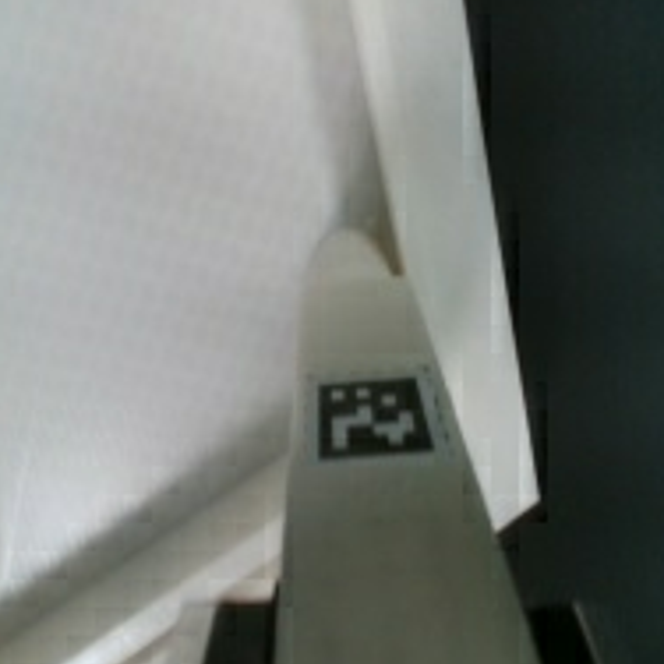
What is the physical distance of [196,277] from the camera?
0.18 m

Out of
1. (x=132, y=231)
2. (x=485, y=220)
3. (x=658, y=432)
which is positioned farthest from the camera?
(x=658, y=432)

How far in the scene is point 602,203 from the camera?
0.18m

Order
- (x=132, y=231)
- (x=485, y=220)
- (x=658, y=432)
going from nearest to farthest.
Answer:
(x=485, y=220), (x=132, y=231), (x=658, y=432)

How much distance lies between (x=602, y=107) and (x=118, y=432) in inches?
6.74

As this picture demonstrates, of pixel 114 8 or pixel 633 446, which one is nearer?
pixel 114 8

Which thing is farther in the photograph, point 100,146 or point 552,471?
point 552,471

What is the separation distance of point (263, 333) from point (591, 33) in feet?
0.39

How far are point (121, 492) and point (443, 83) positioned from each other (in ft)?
0.43

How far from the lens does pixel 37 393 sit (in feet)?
0.61

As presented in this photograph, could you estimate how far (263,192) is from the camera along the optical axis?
17.9cm

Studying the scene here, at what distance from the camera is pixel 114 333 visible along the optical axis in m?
0.18

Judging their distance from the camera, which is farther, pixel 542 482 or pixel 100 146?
pixel 542 482

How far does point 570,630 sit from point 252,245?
0.12 metres

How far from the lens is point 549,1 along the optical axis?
0.17m

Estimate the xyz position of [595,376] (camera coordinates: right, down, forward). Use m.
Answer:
(0.094, 0.009, 0.196)

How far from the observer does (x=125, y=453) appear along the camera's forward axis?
0.19 m

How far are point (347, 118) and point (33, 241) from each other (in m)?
0.10

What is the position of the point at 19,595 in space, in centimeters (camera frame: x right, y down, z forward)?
(-10.9, 5.2, 20.0)

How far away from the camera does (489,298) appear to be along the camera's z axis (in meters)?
0.16

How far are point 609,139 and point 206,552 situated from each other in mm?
151

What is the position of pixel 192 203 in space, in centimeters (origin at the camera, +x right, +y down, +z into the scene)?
(-4.4, -2.3, 17.9)

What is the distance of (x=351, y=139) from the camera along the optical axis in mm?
177
